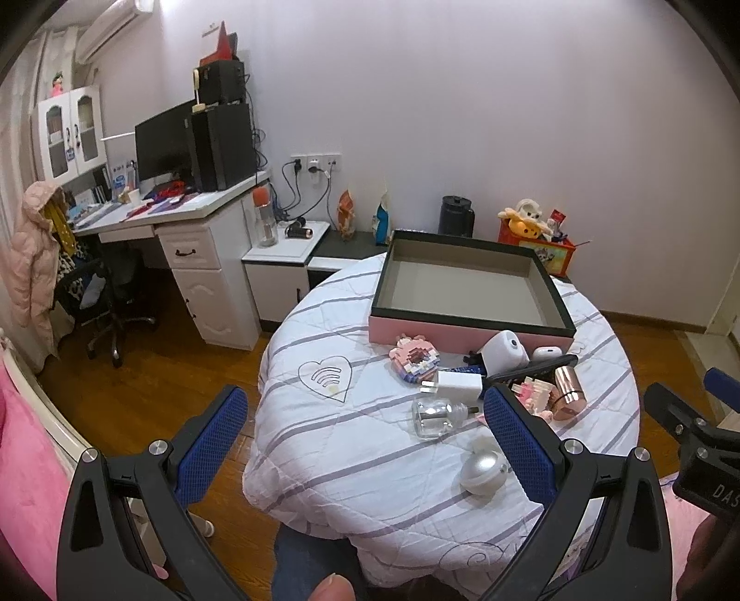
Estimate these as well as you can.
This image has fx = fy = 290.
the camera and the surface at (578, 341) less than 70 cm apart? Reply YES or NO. YES
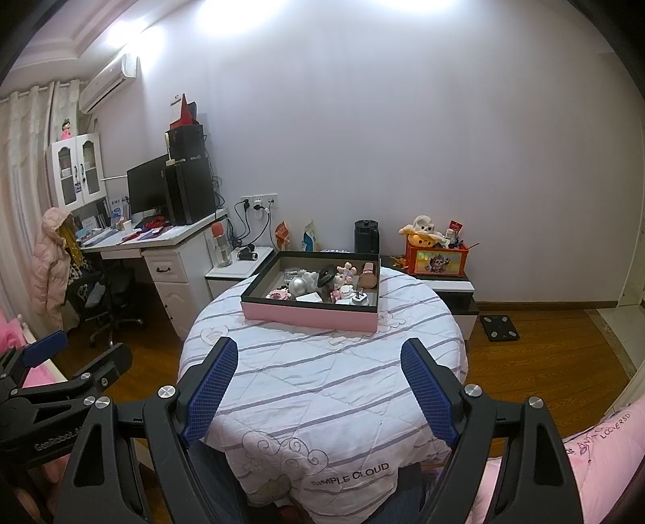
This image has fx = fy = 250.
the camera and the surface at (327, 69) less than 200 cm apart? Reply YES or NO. YES
